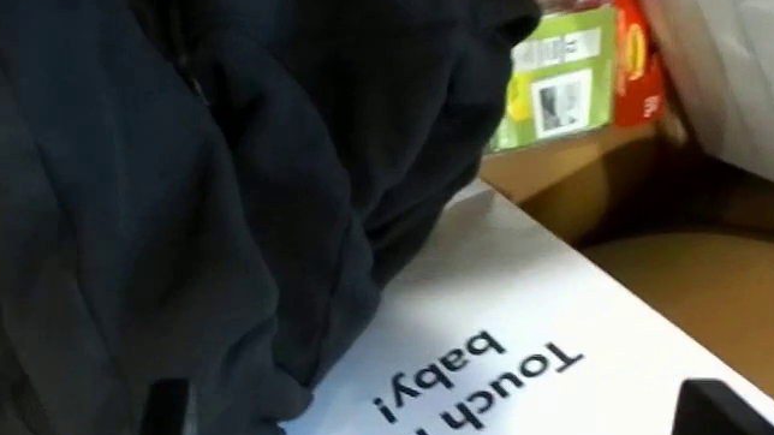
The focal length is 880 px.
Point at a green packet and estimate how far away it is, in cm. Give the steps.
Pixel: (565, 58)
Endpoints: (551, 13), (551, 138)
Size in pixels = 138 - 13 = 125 px
Physical size ≈ 7.6 cm
Distance from the camera = focal length × physical size / size in pixels = 880 × 7.6 / 125 = 53.5 cm
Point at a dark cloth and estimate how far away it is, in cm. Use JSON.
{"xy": [132, 102], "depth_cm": 35.0}
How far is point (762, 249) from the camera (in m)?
0.518
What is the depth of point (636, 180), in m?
0.635
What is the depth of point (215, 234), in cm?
36.3
